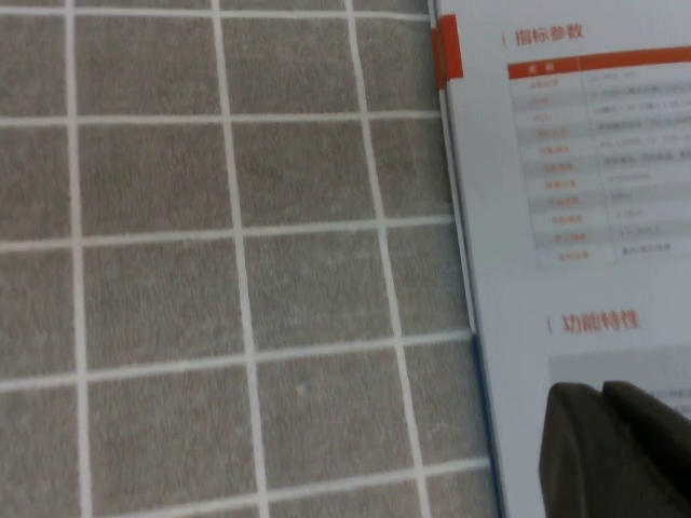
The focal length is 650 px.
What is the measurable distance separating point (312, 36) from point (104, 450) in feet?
0.55

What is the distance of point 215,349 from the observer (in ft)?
0.70

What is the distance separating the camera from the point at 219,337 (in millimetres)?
214

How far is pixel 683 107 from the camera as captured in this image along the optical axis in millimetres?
246

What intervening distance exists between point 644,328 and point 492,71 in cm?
11.0

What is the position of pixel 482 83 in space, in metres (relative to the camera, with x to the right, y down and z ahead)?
(0.054, -0.071, 0.252)

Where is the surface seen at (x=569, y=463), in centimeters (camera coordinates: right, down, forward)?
(3.3, 2.8, 9.4)

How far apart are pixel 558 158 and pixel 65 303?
0.18m

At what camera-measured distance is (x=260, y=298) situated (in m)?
0.22

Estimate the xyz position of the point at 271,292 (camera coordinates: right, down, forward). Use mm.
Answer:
(-24, 8, 221)

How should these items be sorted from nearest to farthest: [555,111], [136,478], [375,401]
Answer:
[136,478]
[375,401]
[555,111]

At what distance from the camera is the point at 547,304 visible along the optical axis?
22.6cm

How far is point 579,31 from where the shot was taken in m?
0.25

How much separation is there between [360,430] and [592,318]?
0.287 ft

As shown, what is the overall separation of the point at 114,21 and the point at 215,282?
0.347ft

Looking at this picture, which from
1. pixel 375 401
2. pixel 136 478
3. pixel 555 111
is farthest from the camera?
pixel 555 111

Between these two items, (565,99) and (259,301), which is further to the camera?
(565,99)

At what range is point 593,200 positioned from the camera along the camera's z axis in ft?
0.77

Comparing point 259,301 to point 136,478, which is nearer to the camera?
point 136,478

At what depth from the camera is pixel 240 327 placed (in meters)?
0.22

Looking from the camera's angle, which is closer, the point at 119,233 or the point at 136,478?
the point at 136,478

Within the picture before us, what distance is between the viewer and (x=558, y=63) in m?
0.25

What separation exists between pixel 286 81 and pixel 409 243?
0.08 m
